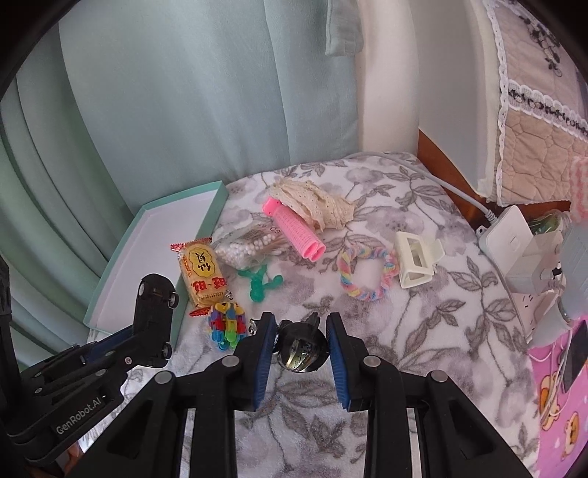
### From the camera, how far is the point at (301, 129) (meters)? A rough figure will do. Digits only.
0.33

### Which has more distance from the camera: the point at (267, 388) or the point at (205, 314)?
point at (205, 314)

### between the point at (363, 249) and the point at (318, 240) which is further from camera
point at (363, 249)

### What's the camera's distance to the point at (486, 189) (meters)? A rough figure will do. Digits only.
0.20

